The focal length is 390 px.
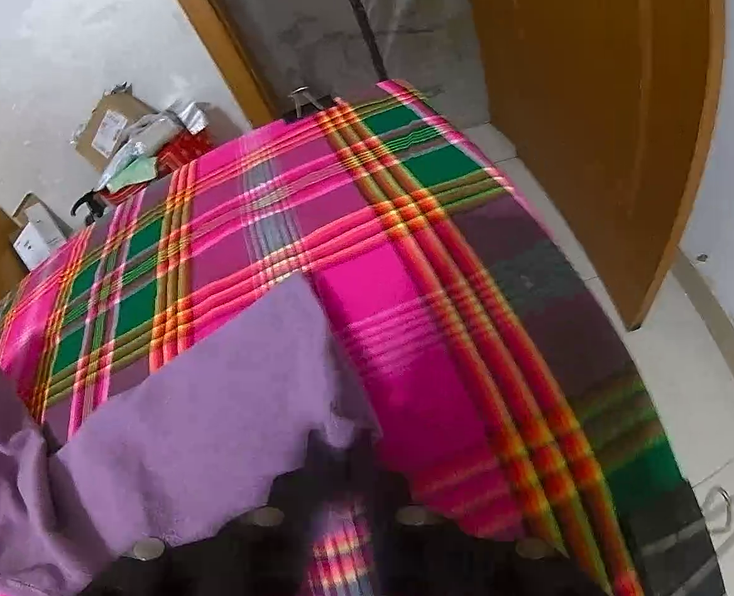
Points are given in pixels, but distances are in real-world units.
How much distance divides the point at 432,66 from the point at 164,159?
101.9cm

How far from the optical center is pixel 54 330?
23.6 centimetres

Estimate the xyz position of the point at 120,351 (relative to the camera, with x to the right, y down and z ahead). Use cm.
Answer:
(-14.2, 2.8, 18.9)

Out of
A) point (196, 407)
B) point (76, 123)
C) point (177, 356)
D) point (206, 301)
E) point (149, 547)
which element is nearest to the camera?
point (149, 547)

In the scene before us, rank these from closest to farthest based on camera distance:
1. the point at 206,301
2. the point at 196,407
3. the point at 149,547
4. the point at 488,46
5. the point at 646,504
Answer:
the point at 149,547, the point at 646,504, the point at 196,407, the point at 206,301, the point at 488,46

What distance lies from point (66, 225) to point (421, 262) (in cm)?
143.3

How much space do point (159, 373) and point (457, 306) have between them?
13.5 centimetres

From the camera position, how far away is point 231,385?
14.3 cm

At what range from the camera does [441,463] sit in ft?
0.363

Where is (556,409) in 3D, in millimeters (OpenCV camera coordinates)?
(62, 34, 110)

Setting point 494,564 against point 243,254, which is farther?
point 243,254

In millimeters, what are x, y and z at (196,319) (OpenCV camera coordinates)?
(-87, 10, 183)

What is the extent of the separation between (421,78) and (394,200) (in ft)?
4.498

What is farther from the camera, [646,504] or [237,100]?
[237,100]

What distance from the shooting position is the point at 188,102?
829 millimetres

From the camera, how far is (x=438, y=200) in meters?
0.184

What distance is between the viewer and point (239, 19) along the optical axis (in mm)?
968

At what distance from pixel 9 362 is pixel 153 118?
30.68 inches

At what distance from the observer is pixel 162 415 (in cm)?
14.3

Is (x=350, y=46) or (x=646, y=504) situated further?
(x=350, y=46)

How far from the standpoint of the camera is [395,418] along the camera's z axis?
0.125 m

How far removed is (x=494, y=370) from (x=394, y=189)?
0.113 meters

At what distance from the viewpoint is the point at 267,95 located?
103.4cm
